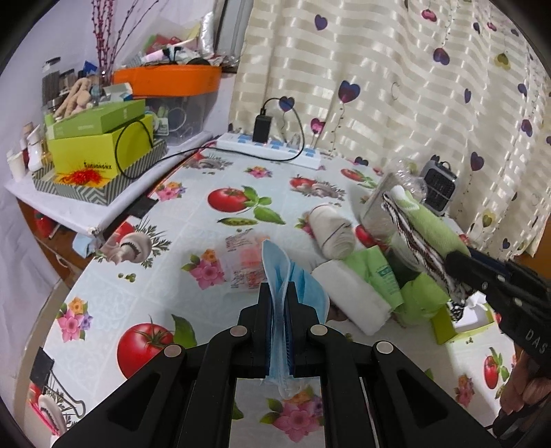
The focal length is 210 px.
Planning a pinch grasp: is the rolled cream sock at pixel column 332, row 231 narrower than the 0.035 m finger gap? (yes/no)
no
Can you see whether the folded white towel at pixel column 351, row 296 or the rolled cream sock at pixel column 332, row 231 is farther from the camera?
the rolled cream sock
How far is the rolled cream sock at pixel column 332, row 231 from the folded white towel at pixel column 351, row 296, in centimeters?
around 8.5 cm
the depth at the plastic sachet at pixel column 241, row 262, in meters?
around 0.218 m
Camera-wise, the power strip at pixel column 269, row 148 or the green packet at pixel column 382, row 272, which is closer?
the green packet
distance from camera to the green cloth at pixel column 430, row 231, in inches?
around 4.9 in
